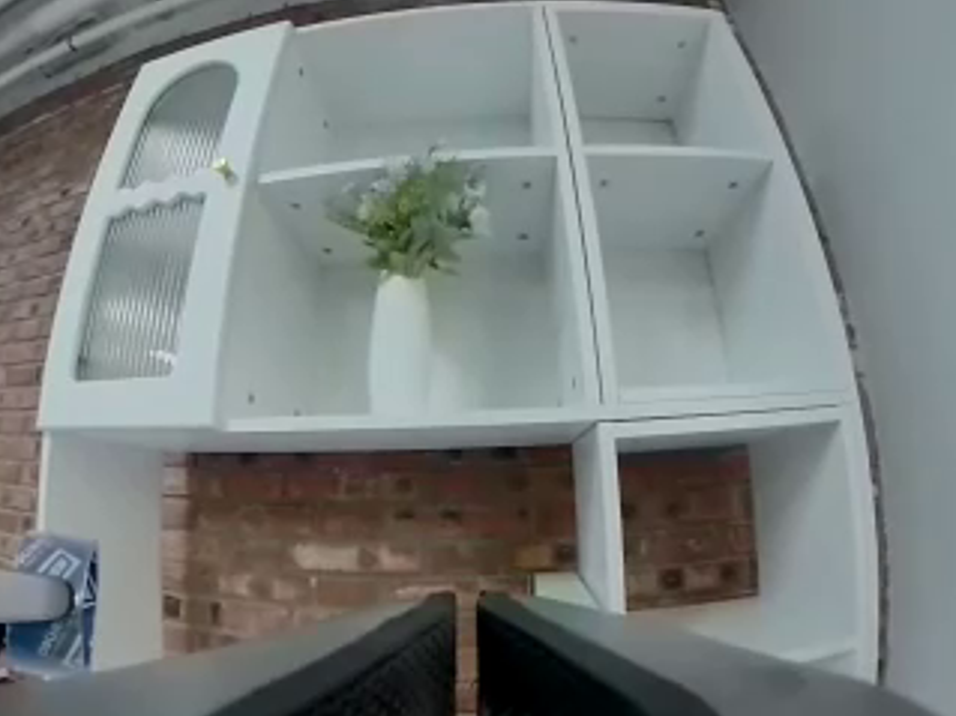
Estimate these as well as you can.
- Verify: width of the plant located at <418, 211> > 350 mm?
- No.
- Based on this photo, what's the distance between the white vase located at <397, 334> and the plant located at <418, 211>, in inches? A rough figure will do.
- Around 6 in.
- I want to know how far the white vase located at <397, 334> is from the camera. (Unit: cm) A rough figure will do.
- Around 53 cm.
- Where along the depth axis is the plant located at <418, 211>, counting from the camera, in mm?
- Around 509 mm.
